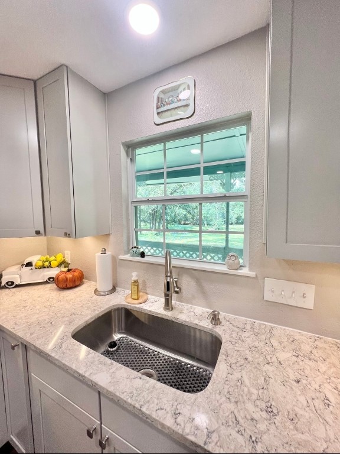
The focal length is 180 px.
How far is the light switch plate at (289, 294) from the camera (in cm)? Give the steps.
Edges: (263, 289), (314, 297)
Physical size ≈ 25.7 cm
Size in the image = √((314 - 263)² + (297 - 289)²) = 52 px
Depth = focal length · physical size / size in the image = 180 · 25.7 / 52 = 89.0 cm
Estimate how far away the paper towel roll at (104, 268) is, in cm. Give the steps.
Edges: (103, 249), (105, 292)
Physical size ≈ 30.6 cm
Size in the image = √((105 - 103)² + (292 - 249)²) = 43 px
Depth = focal length · physical size / size in the image = 180 · 30.6 / 43 = 128.1 cm
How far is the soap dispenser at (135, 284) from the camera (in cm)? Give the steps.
Edges: (135, 272), (135, 300)
Physical size ≈ 18.9 cm
Size in the image = 300 - 272 = 28 px
Depth = focal length · physical size / size in the image = 180 · 18.9 / 28 = 121.5 cm
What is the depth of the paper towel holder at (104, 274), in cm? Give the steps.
Edges: (104, 248), (104, 295)
Physical size ≈ 34.7 cm
Size in the image = 295 - 248 = 47 px
Depth = focal length · physical size / size in the image = 180 · 34.7 / 47 = 132.9 cm
